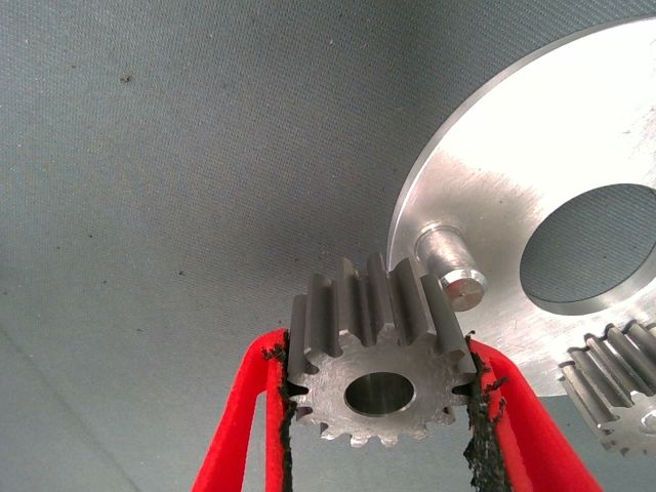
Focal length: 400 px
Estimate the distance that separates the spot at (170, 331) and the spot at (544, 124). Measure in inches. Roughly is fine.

~6 inches

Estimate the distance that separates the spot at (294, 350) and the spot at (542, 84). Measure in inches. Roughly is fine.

~4 inches

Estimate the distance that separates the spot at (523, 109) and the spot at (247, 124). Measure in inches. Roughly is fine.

~3 inches

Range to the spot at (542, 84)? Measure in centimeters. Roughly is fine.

~11 centimeters

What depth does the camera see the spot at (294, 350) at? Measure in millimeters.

~83 millimeters

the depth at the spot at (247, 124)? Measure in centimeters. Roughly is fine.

~12 centimeters

